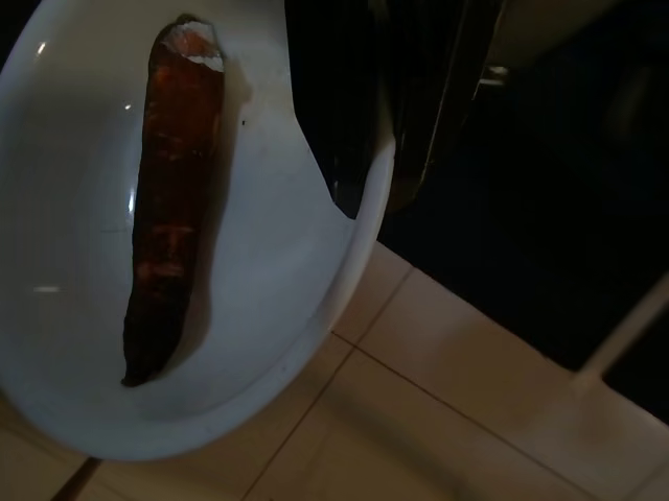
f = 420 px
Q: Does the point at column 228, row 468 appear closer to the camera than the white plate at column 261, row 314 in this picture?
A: No
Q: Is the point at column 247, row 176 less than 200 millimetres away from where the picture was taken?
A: Yes
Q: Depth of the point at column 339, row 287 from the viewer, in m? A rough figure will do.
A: Looks like 0.08 metres.
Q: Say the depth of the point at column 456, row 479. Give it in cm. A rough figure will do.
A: 82 centimetres or so.
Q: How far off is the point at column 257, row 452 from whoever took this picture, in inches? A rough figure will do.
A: Looks like 34 inches.
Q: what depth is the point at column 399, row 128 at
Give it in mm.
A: Close to 67 millimetres.
